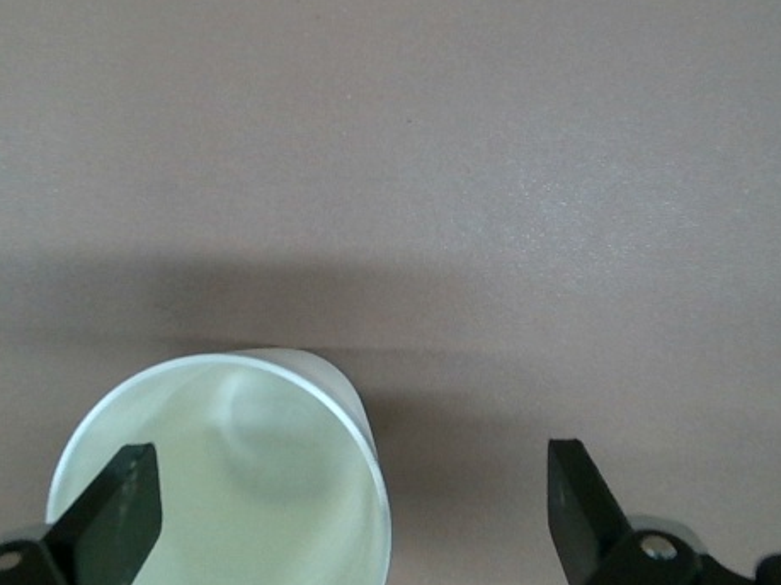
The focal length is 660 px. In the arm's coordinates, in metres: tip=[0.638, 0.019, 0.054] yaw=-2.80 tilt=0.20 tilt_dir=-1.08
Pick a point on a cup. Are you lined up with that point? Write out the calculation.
Cup: at (278, 531)
Going straight down, the gripper lands at: (367, 407)
Gap right in the image ≈ -0.028 m
Gap up in the image ≈ -0.037 m
Image right, in the arm's axes = (cos(yaw), sin(yaw)) = (cos(-2.80), sin(-2.80)) = (-0.942, -0.335)
Image up, in the arm's axes = (-sin(yaw), cos(yaw)) = (0.335, -0.942)
Move = gap right × image right + gap up × image up = -0.028 × (-0.942, -0.335) + (-0.037) × (0.335, -0.942) = (0.014, 0.044) m
Goal = tip + move = (0.638, 0.019) + (0.014, 0.044) = (0.652, 0.063) m
Length of the move = √(0.014² + 0.044²) = 0.046 m
Lined up (within 0.02 m)? 0.046 ≥ 0.02, so no
